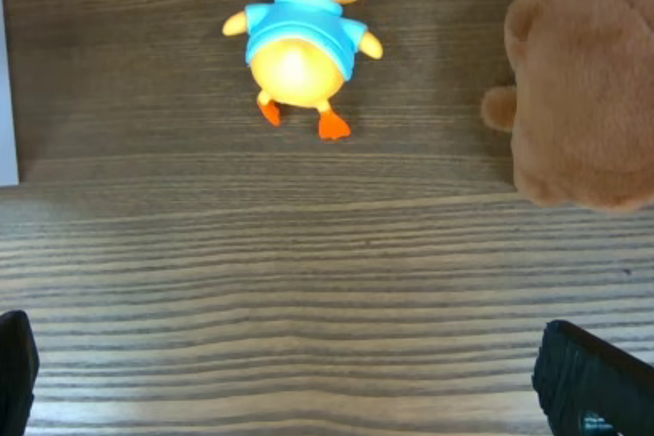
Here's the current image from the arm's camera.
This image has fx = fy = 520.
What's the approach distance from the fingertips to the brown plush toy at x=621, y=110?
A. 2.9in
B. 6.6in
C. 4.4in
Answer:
C
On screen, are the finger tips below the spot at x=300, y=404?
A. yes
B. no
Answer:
B
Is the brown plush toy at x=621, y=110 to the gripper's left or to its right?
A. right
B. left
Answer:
A
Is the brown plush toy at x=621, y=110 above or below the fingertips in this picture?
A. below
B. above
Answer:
B
